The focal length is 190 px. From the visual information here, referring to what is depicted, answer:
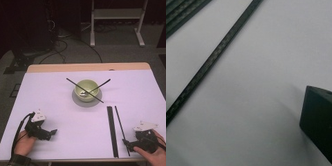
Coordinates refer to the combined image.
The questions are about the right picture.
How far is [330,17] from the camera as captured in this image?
14.8cm

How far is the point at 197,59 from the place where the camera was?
115mm

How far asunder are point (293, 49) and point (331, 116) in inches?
2.46

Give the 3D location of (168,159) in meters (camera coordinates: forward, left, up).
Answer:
(0.091, 0.040, -0.039)

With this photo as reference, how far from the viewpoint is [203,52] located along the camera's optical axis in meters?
0.118

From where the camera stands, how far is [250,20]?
0.135 metres

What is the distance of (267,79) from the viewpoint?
119 mm

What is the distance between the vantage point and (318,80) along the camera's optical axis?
12.6 cm

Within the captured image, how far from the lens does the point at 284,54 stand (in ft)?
0.422

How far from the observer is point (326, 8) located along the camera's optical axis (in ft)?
0.497

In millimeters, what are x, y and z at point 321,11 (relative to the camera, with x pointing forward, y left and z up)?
(149, -51, 51)

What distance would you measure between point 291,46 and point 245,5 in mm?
44

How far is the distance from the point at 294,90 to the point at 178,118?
69 mm

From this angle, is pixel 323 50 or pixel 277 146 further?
pixel 323 50

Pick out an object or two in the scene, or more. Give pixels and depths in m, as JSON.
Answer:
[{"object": "single black stick", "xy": [221, 49], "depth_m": 0.121}]

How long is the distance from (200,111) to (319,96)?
0.059 m

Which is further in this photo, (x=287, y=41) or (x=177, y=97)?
(x=287, y=41)

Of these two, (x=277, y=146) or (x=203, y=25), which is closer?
(x=277, y=146)
